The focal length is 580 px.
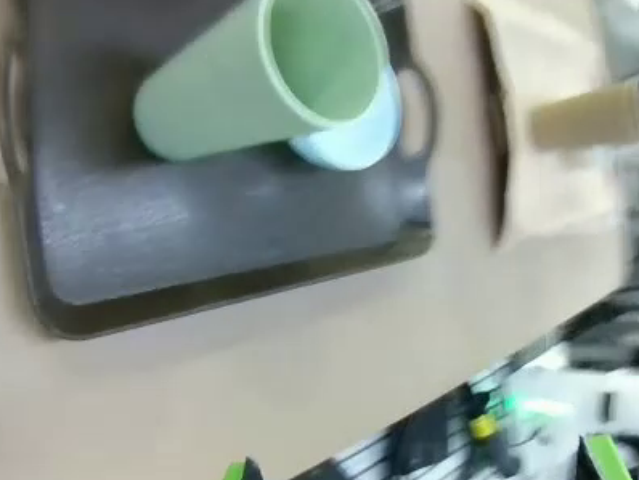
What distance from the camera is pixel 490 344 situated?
68.7 cm

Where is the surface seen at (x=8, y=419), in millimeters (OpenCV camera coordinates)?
(-193, 107, 313)

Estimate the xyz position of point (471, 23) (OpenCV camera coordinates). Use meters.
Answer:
(0.187, -0.277, 0.689)

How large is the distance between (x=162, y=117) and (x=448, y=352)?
41.3cm

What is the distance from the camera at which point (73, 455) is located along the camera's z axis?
0.340m

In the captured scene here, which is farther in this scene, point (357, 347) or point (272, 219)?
point (357, 347)

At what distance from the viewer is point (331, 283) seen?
1.671 ft

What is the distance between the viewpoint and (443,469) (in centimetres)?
84.3

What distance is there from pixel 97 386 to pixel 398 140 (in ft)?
1.200

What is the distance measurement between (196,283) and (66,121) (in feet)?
0.474

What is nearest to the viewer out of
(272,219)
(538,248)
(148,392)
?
(148,392)

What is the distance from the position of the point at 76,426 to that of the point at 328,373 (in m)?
0.228

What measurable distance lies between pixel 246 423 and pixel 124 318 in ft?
0.463

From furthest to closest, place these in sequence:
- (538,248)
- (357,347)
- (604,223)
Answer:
(604,223)
(538,248)
(357,347)

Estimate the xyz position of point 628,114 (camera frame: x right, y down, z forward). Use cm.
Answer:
(37.6, -15.8, 63.8)

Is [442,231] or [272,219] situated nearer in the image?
[272,219]

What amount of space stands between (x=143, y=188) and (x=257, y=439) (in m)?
0.212

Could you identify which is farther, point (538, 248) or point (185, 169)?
point (538, 248)

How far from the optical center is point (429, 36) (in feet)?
2.050

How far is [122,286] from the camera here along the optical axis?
0.372m

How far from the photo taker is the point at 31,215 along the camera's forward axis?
12.74 inches

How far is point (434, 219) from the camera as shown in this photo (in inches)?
22.63

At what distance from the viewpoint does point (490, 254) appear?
692 mm
